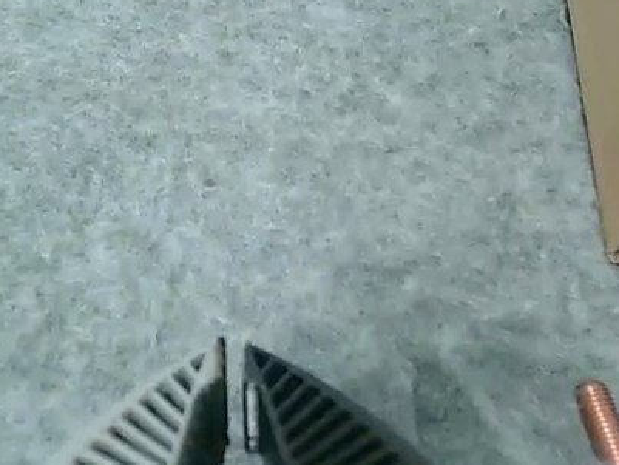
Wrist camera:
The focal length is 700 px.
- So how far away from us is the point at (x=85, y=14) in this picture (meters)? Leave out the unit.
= 0.218
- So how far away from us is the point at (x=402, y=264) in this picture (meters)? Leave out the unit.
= 0.197
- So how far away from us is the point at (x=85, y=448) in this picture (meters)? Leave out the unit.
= 0.098
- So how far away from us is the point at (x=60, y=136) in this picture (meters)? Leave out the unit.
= 0.198
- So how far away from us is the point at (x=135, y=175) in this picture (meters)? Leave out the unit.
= 0.195
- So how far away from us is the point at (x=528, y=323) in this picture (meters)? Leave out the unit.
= 0.196
